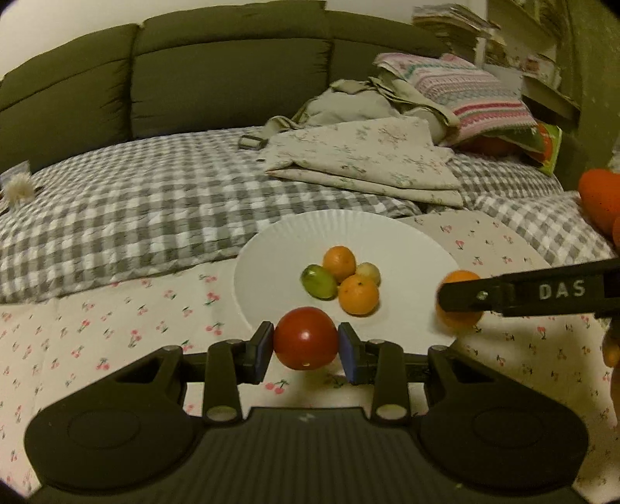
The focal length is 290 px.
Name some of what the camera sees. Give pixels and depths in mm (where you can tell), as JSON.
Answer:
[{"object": "red tomato", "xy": [305, 338], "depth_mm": 136}, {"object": "grey checked blanket", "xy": [136, 213], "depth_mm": 297}, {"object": "green fruit", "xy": [319, 282], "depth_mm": 262}, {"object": "orange", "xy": [461, 321]}, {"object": "pale yellow-green fruit", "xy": [369, 272], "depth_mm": 271}, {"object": "white ribbed plate", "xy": [271, 248], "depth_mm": 288}]

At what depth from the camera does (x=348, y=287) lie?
25.0cm

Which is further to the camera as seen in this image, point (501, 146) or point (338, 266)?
point (501, 146)

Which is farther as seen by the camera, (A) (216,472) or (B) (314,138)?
(B) (314,138)

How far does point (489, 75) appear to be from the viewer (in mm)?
521

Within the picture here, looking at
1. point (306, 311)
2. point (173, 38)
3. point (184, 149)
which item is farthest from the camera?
point (173, 38)

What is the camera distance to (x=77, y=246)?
263 mm

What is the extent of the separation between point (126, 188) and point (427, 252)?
38.5 centimetres

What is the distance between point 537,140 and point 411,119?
1.274 ft

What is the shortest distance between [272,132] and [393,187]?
1.104ft

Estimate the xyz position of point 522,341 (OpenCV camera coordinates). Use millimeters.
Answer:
(220, 82, 224)

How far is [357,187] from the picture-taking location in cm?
37.7

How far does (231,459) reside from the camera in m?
0.046

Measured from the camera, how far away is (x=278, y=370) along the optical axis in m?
0.216

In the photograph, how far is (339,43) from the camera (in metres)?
0.701

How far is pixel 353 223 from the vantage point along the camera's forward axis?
0.325 m

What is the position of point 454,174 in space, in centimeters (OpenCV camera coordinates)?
(26.0, -15.2, 44.4)

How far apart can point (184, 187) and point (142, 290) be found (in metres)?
0.143
